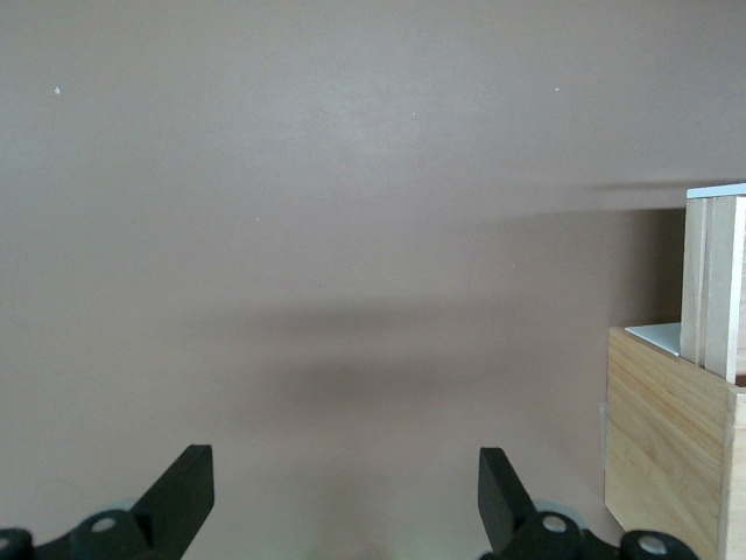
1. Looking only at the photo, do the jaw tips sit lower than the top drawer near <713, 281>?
Yes.
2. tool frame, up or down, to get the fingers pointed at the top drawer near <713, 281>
To aim directly at the top drawer near <713, 281>, the end effector must shift, in its own frame, up.
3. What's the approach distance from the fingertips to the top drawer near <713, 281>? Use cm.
The approach depth from the fingertips to the top drawer near <713, 281> is about 25.3 centimeters.
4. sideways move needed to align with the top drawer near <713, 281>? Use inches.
The off-center distance of the top drawer near <713, 281> from the gripper centerline is 12.6 inches right.
